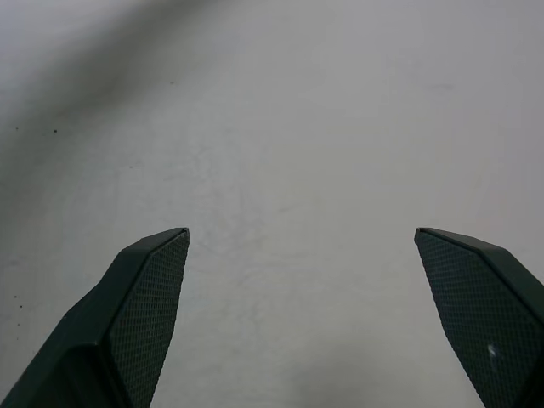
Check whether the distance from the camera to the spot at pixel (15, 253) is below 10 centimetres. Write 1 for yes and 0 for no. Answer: 0
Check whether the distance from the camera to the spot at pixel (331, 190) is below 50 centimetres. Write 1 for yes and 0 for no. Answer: 1
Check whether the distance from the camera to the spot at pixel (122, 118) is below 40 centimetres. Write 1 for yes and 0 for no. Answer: 1
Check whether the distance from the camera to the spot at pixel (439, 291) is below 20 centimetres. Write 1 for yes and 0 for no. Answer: 1
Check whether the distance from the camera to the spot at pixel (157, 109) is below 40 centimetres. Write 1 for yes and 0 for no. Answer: 1
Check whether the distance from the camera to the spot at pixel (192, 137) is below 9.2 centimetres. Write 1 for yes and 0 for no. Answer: 0
